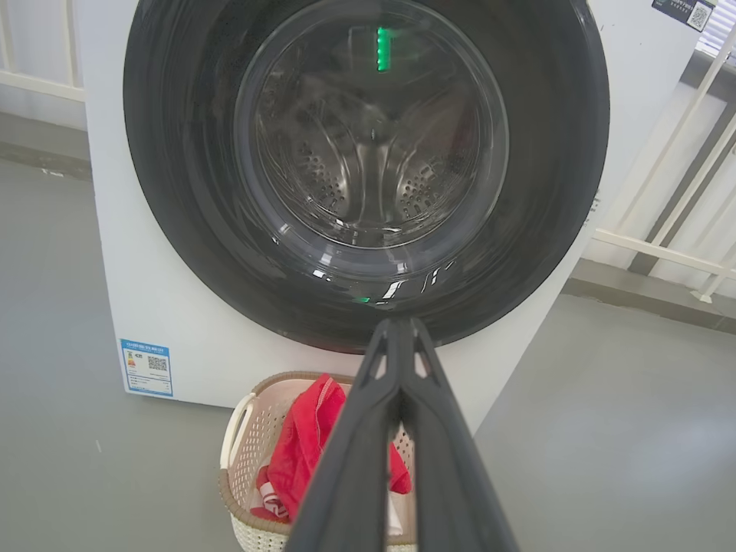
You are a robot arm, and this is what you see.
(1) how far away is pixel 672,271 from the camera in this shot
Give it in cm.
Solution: 143.8 cm.
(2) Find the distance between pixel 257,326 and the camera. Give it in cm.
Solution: 54.4 cm.
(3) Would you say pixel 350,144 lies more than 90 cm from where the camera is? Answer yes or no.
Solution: No.
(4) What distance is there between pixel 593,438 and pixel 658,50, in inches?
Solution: 31.6 in.
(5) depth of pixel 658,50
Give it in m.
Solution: 0.357 m.
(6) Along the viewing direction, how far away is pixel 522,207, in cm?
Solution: 43.9 cm.
